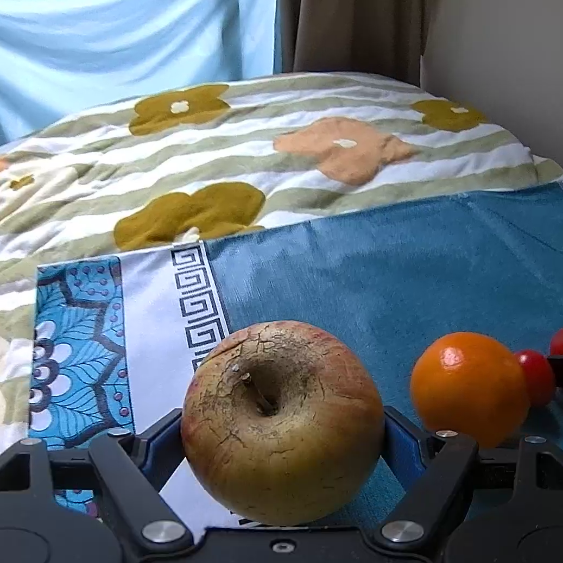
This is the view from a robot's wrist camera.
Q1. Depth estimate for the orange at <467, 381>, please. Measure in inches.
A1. ~6.3in.

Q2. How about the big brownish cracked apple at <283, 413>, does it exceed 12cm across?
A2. No.

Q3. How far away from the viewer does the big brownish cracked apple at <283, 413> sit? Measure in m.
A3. ~0.115m.

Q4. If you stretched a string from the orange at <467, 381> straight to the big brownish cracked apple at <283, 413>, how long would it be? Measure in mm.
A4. ~91mm.

